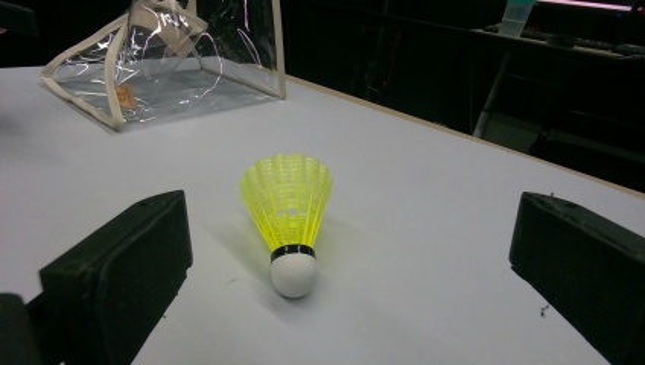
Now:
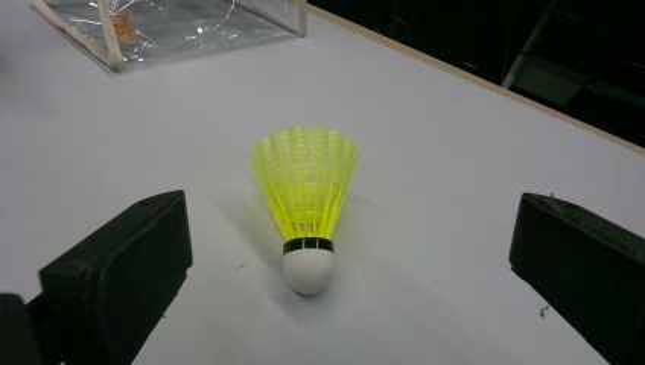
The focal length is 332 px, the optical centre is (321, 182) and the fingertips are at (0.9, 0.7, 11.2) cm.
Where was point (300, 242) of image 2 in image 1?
[284, 248]
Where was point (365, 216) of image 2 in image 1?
[345, 236]
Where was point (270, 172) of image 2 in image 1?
[256, 194]
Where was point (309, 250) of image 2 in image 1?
[293, 254]
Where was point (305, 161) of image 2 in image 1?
[286, 182]
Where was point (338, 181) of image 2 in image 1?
[316, 199]
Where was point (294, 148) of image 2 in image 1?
[276, 172]
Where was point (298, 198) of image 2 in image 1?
[282, 213]
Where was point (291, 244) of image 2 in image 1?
[277, 252]
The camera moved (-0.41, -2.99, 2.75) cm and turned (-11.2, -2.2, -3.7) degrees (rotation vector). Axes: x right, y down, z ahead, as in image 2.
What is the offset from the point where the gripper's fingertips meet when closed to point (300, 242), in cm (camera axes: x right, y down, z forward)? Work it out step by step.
In image 1: (284, 248)
Lens distortion: small
With the camera's turn undone = (284, 248) rotated by (11.2, 2.2, 3.7) degrees = (295, 180)
Shift in y = 180 − 242 = -62 px
Pixels from centre = 180 − 182 = -2 px
Depth = (focal length × move down − pixels from centre × move ahead) / shift = (332 × (-2.99) − (-2) × 2.75) / (-62) = (-992.68 − (-5.5)) / (-62) = -987.18 / (-62) = 15.9 cm
Right of the camera = (x − centre x) × depth / focal length = (300 − 321) × 15.9 / 332 = -1.0 cm
Down from the camera = (y − centre y) × depth / focal length = (242 − 182) × 15.9 / 332 = 2.9 cm
From the fingertips = (right, down, depth) − fingertips = (-1.0, 2.9, 15.9) − (0.9, 0.7, 11.2) = (-1.9, 2.2, 4.7) cm
If I closed now, would that point be between the fingertips? no
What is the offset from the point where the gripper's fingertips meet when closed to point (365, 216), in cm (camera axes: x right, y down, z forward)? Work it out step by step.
In image 1: (345, 236)
Lens distortion: small
With the camera's turn undone = (345, 236) rotated by (11.2, 2.2, 3.7) degrees = (356, 173)
Shift in y = 173 − 216 = -43 px
Pixels from centre = 173 − 182 = -9 px
Depth = (focal length × move down − pixels from centre × move ahead) / shift = (332 × (-2.99) − (-9) × 2.75) / (-43) = (-992.68 − (-24.75)) / (-43) = -967.93 / (-43) = 22.5 cm
Right of the camera = (x − centre x) × depth / focal length = (365 − 321) × 22.5 / 332 = 3.0 cm
Down from the camera = (y − centre y) × depth / focal length = (216 − 182) × 22.5 / 332 = 2.3 cm
From the fingertips = (right, down, depth) − fingertips = (3.0, 2.3, 22.5) − (0.9, 0.7, 11.2) = (2.1, 1.6, 11.3) cm
If I closed now, would that point be between the fingertips? no
